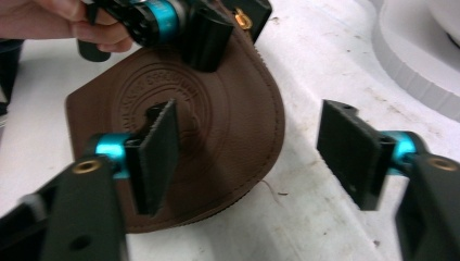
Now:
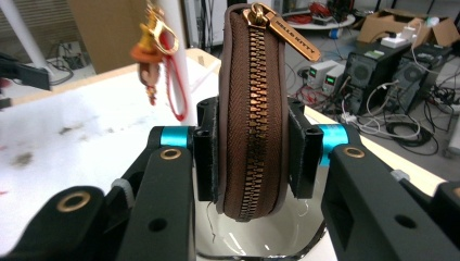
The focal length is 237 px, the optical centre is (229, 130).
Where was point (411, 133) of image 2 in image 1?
out of view
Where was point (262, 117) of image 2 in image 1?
moved
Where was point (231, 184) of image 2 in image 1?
moved
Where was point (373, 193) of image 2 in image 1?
on the gripper
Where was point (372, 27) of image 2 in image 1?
out of view
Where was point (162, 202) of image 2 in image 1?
on the gripper
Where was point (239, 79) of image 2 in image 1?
moved
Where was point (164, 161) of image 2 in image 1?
on the gripper
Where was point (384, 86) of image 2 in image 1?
out of view
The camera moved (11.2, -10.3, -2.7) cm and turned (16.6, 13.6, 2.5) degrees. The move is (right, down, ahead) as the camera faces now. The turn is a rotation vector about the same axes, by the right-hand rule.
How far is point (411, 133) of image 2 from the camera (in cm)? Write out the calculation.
Same point in image 1: out of view, so can't triangulate
Estimated depth ≈ 128.3 cm
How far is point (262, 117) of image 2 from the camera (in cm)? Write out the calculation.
Same point in image 1: it moved, so can't triangulate
Estimated depth ≈ 9.4 cm
